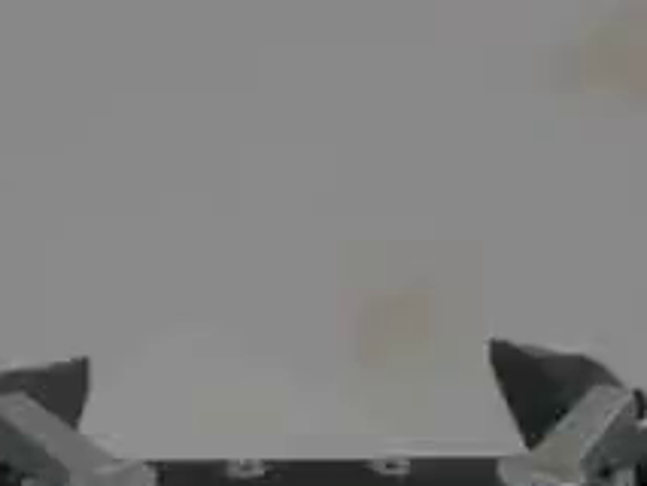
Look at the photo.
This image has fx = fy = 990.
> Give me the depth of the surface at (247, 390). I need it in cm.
65.1 cm.
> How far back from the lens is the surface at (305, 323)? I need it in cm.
64.8 cm.
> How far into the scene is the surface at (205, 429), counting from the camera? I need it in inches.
25.8 in.
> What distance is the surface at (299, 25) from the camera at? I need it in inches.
24.3 in.
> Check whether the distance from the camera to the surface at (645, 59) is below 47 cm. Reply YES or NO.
NO.
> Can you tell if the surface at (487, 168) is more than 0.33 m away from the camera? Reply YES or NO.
YES.
